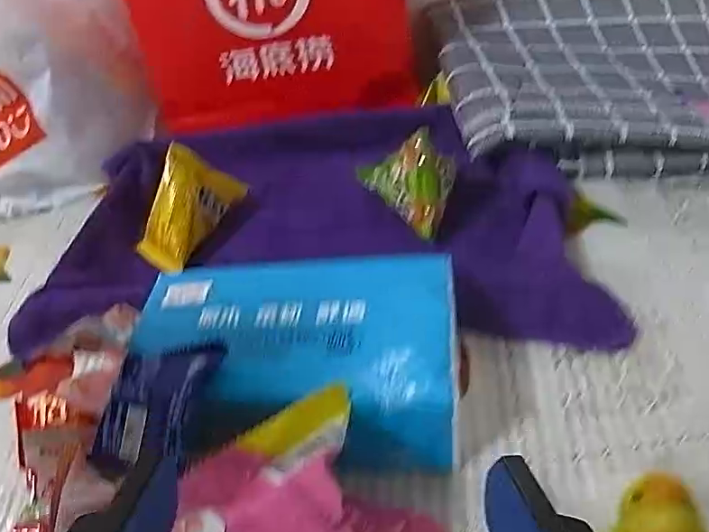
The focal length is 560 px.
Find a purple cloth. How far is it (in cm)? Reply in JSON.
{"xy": [308, 208], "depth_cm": 40.9}
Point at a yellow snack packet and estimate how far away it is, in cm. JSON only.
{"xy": [192, 200], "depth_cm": 37.7}
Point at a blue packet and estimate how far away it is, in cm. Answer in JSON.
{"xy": [157, 387], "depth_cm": 22.0}
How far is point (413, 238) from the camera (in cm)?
36.1
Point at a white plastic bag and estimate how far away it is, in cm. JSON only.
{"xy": [16, 60], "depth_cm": 38.5}
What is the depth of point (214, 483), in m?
0.187
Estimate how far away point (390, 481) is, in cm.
24.9
